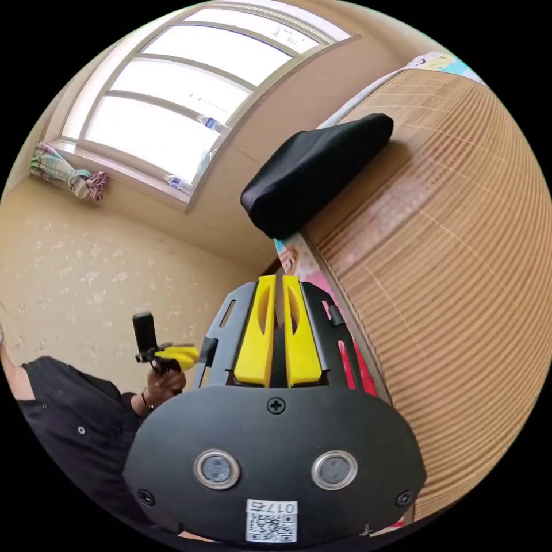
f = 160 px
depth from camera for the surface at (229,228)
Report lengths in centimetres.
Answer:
112.6 centimetres from the camera.
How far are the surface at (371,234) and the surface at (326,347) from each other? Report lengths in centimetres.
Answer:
I get 15.6 centimetres.
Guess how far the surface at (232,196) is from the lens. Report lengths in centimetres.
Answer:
Roughly 93.7 centimetres.
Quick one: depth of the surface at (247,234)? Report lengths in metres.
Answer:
1.185 metres, roughly.
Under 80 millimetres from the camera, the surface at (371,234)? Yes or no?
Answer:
No.
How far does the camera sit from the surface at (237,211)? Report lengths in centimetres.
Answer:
Roughly 102.3 centimetres from the viewpoint.
